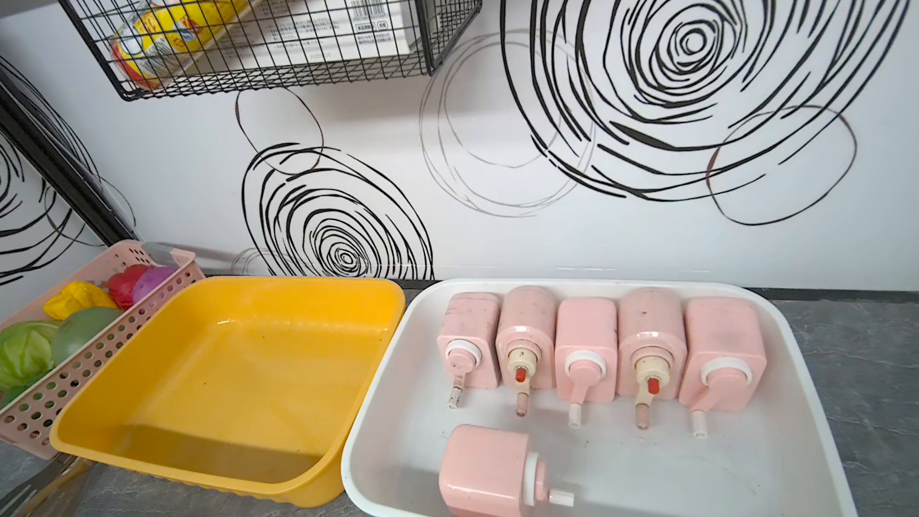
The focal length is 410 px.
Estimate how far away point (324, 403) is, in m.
0.466
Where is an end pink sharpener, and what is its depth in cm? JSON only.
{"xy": [494, 476], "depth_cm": 29.3}
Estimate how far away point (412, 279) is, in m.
0.636
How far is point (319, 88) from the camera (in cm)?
48.8
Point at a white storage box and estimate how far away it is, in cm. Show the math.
Position in the image: (756, 483)
Opposite edges: (373, 382), (837, 457)
Span in pixels = √((837 − 373)² + (457 − 382)²) = 470 px
True span ≈ 35.3 cm
Depth = focal length × true span / span in pixels = 410 × 35.3 / 470 = 30.8 cm
